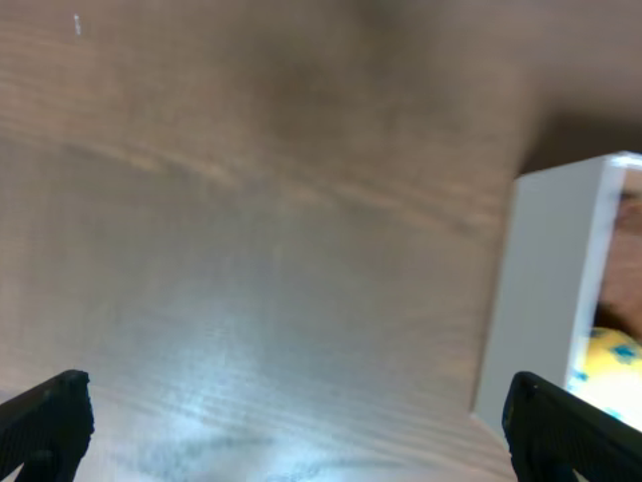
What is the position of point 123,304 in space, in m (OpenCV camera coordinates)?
(-0.147, 0.047, 0.315)

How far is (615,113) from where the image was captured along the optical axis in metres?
0.352

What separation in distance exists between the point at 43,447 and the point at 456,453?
1.081 ft

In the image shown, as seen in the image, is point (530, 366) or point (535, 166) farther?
point (535, 166)

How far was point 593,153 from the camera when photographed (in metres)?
0.351

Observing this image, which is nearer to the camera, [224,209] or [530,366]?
[530,366]

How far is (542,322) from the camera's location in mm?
275

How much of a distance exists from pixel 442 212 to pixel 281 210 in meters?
0.123

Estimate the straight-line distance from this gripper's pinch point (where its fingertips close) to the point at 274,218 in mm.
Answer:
238

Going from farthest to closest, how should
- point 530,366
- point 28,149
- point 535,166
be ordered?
1. point 535,166
2. point 28,149
3. point 530,366

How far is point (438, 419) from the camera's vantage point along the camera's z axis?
0.339 metres

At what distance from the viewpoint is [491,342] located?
33.6 cm

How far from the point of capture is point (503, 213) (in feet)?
1.128

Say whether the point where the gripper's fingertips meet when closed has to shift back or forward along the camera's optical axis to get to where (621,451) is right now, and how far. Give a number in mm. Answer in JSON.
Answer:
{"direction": "back", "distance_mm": 30}

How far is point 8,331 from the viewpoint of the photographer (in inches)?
12.04

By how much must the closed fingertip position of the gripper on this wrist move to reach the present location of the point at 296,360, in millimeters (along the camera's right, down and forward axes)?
(-12, 56, 233)

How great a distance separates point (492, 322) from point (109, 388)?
11.60 inches

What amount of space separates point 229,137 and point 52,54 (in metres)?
0.145

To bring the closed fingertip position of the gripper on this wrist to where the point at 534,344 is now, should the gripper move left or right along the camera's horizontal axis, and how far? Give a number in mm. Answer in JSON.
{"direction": "right", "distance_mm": 140}

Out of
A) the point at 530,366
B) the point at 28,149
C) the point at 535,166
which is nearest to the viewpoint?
the point at 530,366

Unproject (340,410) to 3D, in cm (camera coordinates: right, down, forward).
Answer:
(1.4, 12.9, 33.1)

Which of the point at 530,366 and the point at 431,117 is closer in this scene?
the point at 530,366

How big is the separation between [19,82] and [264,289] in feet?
0.782

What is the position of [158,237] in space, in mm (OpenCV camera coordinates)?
(-121, -3, 317)

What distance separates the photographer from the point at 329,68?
329 mm

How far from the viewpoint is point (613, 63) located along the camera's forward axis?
35.1 centimetres

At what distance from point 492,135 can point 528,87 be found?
0.047m
